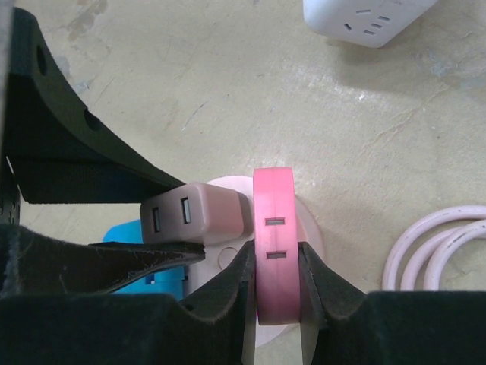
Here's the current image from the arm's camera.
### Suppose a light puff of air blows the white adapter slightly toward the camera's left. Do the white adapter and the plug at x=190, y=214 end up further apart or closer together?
closer together

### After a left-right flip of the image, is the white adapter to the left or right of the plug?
left

